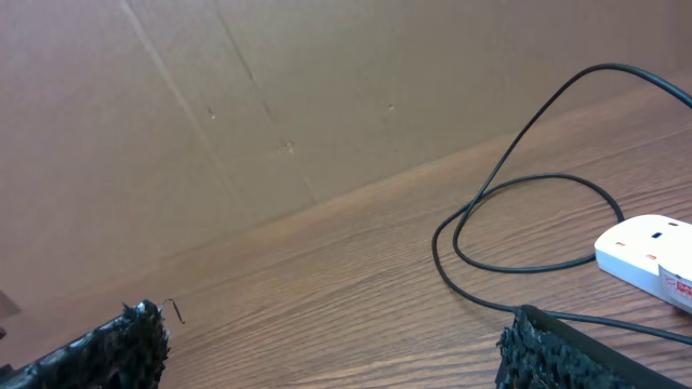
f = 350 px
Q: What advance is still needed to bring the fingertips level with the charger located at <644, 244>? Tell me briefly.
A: Looks like 6.1 in.
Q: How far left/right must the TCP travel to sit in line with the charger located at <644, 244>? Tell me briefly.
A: About 9.1 in right.
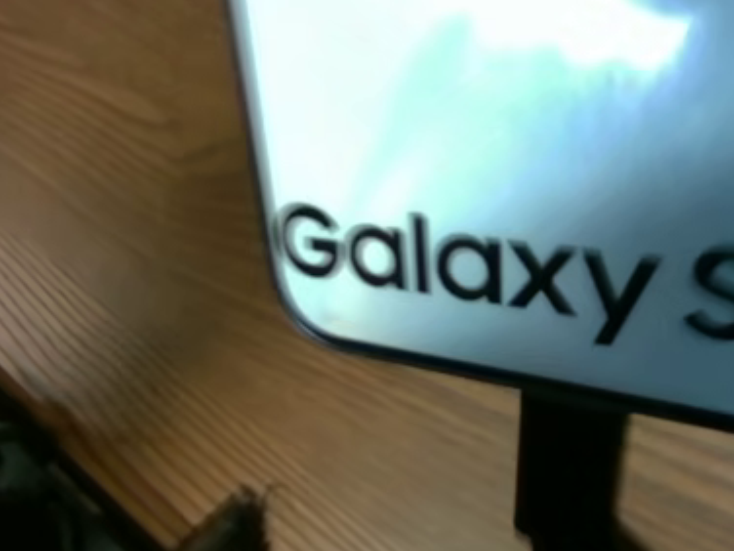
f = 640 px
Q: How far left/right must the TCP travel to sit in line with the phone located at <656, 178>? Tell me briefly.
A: About 0.8 in right.
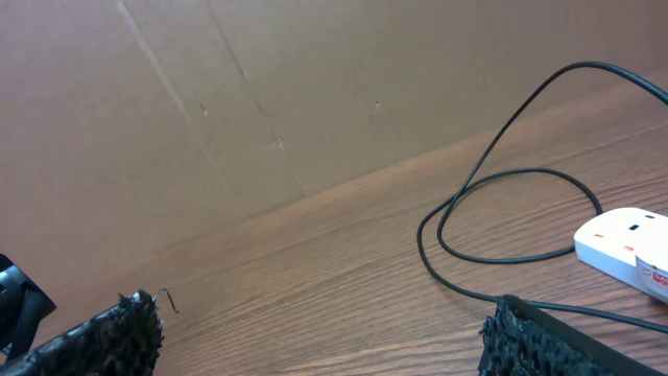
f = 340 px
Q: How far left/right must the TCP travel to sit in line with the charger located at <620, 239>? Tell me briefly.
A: About 9.0 in right.
